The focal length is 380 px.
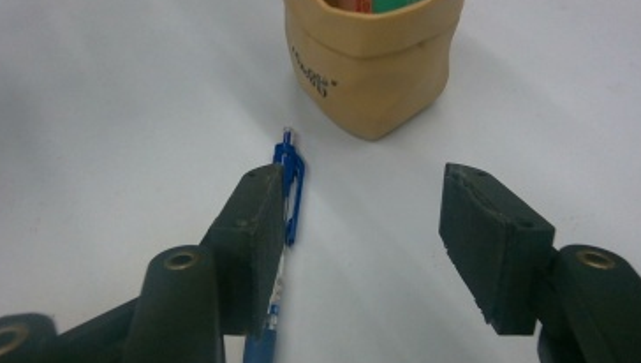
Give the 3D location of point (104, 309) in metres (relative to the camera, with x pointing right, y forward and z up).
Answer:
(-0.096, 0.172, -0.057)

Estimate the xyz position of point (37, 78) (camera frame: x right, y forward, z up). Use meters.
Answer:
(-0.184, 0.249, 0.067)

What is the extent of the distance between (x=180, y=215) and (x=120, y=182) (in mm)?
42

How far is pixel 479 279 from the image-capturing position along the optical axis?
8.1cm

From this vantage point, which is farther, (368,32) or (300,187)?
(300,187)

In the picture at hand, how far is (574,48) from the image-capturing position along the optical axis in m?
0.20

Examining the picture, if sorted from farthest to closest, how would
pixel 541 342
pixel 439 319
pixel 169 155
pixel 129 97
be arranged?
pixel 129 97
pixel 169 155
pixel 439 319
pixel 541 342

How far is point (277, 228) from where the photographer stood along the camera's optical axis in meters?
0.10

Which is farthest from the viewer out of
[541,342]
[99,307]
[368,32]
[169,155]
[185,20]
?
[185,20]

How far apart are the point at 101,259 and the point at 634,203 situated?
0.24 m

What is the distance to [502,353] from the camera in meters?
0.14

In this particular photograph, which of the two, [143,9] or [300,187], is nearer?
[300,187]

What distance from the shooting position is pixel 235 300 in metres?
0.07

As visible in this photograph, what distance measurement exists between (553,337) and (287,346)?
0.365 ft

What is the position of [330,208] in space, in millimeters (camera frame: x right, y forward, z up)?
(5, 180, -13)

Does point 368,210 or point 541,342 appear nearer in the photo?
point 541,342

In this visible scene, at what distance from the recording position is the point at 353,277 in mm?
164

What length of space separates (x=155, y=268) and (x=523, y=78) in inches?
7.99

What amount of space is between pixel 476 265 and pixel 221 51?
0.683ft

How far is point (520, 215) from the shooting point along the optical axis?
0.07 metres

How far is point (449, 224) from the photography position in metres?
0.10

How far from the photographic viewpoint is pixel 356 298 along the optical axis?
0.16 metres

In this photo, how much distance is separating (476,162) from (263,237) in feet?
0.44
